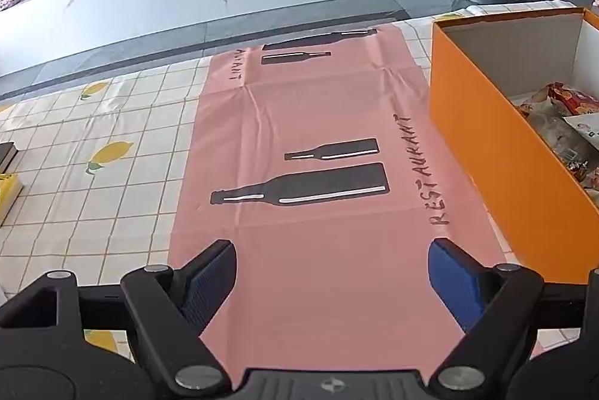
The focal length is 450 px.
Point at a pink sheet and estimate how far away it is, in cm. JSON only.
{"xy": [331, 288], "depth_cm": 34.6}
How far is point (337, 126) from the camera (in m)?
0.506
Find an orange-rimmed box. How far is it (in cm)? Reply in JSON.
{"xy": [498, 58], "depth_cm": 48.5}
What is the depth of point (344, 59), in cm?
62.0
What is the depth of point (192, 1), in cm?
170.9
